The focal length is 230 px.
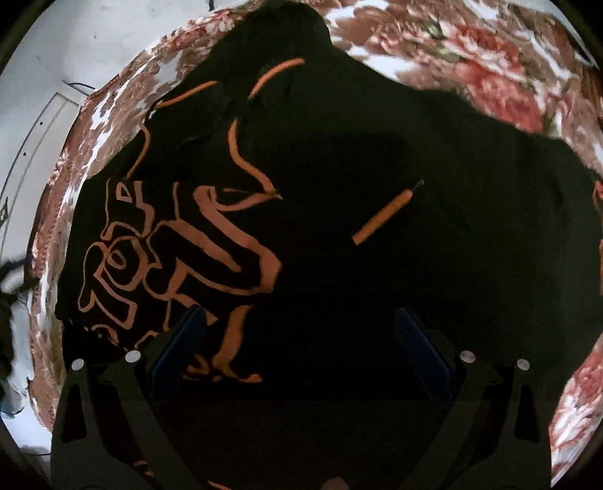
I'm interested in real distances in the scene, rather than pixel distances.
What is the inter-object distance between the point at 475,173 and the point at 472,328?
0.110m

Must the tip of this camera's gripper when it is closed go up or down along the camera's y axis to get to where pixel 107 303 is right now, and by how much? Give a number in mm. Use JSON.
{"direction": "down", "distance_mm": 31}

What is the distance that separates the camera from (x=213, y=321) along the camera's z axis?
158mm

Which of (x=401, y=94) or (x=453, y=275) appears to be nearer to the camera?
(x=453, y=275)

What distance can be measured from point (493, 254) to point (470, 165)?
6.9 cm

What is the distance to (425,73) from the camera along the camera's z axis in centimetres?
19.7

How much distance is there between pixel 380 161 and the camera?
0.503ft

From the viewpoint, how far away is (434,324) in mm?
118

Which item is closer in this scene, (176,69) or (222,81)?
(222,81)

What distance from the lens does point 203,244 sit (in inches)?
7.00

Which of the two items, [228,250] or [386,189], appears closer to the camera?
[386,189]

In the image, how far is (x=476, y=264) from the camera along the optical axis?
0.383 feet

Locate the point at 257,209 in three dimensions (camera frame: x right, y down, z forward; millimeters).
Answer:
(-33, -28, 173)

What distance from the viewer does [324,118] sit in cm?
17.3

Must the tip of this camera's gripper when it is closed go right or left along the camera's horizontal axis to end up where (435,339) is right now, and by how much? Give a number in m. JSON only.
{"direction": "right", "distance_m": 0.055}

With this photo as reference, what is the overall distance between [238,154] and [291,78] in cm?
10.0

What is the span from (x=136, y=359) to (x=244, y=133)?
20.2cm

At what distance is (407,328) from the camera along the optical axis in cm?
9.9

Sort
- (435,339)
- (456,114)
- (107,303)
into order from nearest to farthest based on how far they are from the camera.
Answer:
(435,339) → (456,114) → (107,303)

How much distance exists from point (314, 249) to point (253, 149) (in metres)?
0.108

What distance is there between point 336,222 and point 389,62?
245mm

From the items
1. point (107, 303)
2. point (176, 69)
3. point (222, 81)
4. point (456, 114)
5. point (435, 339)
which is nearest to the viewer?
point (435, 339)

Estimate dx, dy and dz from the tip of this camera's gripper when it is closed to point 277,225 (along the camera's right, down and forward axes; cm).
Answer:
(-1.8, -5.1, 3.6)

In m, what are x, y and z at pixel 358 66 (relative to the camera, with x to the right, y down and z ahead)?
(0.057, -0.177, 0.174)

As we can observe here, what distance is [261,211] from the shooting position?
172 mm

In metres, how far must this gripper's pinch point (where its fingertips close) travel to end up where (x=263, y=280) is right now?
0.041

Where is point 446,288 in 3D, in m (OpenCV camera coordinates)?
(0.090, 0.027, 0.121)
